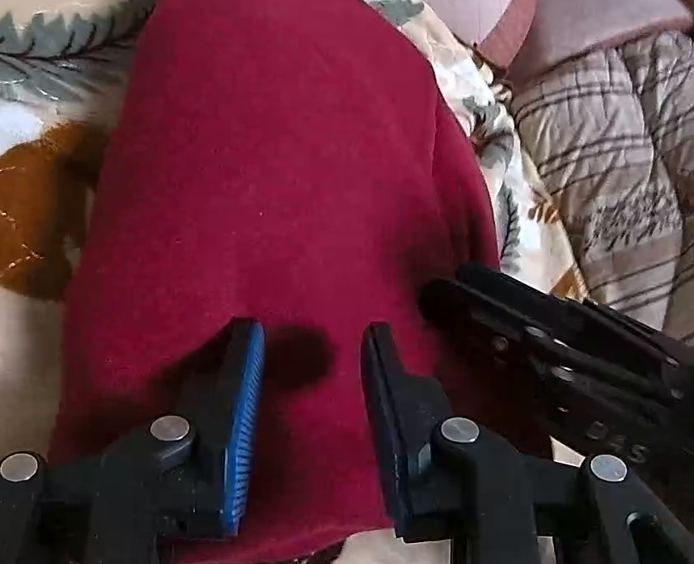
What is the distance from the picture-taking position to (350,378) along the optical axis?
5.82 inches

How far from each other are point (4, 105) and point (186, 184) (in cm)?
7.9

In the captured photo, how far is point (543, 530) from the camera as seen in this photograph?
7.1 centimetres

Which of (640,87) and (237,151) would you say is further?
(640,87)

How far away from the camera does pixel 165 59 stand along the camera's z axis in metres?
0.13

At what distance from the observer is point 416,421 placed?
88mm

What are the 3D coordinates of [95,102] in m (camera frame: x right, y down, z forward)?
(-0.093, -0.065, 0.160)

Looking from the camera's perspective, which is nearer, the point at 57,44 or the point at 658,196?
the point at 57,44

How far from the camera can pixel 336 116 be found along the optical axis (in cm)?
17.2

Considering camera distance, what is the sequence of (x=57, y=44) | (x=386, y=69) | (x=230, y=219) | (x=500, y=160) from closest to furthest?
1. (x=230, y=219)
2. (x=57, y=44)
3. (x=386, y=69)
4. (x=500, y=160)

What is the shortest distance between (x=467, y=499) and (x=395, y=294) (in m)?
0.11

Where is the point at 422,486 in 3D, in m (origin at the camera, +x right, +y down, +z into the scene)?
(0.013, 0.033, 0.076)

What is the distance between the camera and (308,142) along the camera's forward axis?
15.7 cm

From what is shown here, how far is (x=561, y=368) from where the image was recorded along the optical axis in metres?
0.15

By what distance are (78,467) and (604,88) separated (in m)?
0.67

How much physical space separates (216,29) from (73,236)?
81 millimetres

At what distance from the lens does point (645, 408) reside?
0.13 meters

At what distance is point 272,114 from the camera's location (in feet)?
0.49

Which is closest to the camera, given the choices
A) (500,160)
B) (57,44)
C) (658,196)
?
(57,44)

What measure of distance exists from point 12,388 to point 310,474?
0.270ft

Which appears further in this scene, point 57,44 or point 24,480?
point 57,44

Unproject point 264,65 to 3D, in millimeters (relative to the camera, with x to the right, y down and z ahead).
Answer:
(-26, -71, 151)

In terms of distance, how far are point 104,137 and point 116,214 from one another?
65 millimetres
